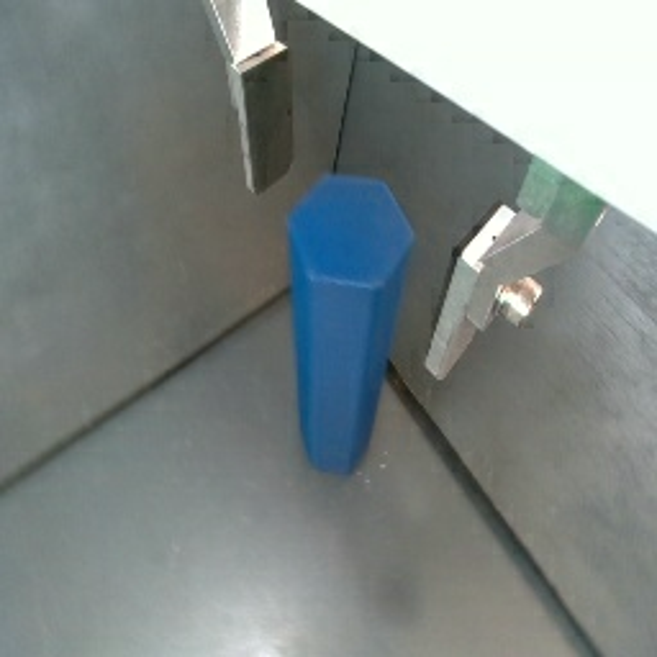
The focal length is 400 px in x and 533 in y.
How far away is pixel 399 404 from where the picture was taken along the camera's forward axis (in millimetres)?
295

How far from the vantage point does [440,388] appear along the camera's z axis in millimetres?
274

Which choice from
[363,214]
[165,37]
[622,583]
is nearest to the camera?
[363,214]

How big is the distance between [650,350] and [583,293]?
0.126 feet

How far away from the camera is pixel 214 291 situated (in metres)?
0.30

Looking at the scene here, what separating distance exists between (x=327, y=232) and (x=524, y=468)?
174 mm

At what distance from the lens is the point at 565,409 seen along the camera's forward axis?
233 mm

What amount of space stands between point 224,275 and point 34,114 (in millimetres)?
137

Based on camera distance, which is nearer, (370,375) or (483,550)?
(370,375)

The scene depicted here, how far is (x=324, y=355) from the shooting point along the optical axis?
0.18 meters

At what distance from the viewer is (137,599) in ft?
0.78

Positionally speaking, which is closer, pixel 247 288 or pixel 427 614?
pixel 427 614

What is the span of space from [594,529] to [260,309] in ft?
0.82

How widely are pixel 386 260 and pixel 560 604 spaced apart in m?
0.20

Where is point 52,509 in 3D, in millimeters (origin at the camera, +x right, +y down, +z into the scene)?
(-174, 87, 259)

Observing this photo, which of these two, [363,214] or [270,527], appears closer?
[363,214]

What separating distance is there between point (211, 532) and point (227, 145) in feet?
0.66

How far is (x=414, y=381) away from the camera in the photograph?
0.28 meters

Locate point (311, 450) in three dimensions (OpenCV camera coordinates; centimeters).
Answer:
(-0.6, 5.5, 25.0)

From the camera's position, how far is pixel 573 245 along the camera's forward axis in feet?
0.30

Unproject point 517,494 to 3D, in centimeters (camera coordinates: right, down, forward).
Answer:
(12.0, 7.5, 24.4)

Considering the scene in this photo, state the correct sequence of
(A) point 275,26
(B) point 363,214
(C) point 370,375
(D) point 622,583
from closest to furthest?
(B) point 363,214 < (C) point 370,375 < (D) point 622,583 < (A) point 275,26

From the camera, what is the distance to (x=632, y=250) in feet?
0.72
